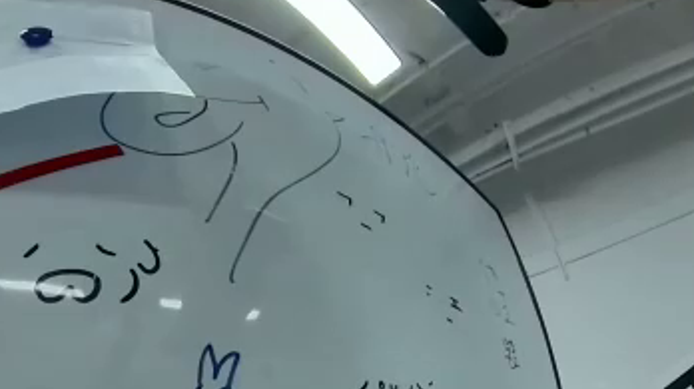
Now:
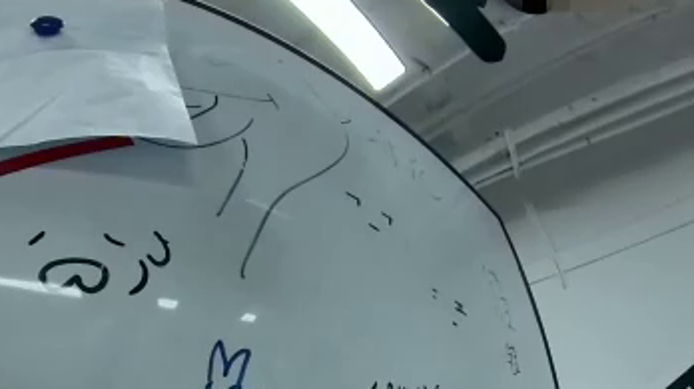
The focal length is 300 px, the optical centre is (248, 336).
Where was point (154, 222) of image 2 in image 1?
[144, 231]
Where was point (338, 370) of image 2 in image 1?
[327, 370]
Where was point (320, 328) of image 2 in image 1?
[309, 329]
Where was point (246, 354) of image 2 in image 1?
[235, 357]
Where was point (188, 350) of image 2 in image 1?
[179, 354]
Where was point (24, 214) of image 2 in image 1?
[19, 227]
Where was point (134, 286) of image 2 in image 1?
[125, 294]
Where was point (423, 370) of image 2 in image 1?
[416, 367]
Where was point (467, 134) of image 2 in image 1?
[465, 126]
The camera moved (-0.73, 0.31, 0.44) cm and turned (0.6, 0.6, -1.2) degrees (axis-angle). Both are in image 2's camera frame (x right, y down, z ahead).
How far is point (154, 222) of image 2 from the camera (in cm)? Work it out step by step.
Same point in image 1: (144, 231)
Lens distortion: too large to triangulate
Depth ≈ 14.7 cm
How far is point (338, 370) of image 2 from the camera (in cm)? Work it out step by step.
Same point in image 1: (327, 370)
Lens distortion: small
Corrected for the turn = (327, 370) rotated by (-0.6, -0.6, 1.2) degrees = (323, 375)
Shift in x = 323 − 338 = -15 px
Pixels from centre = 323 − 248 = 75 px
Depth = (focal length × move right − pixels from centre × move ahead) ÷ shift = (300 × (-0.73) − 75 × 0.44) ÷ (-15) = (-219 − 33) ÷ (-15) = -252 ÷ (-15) = 16.8 cm
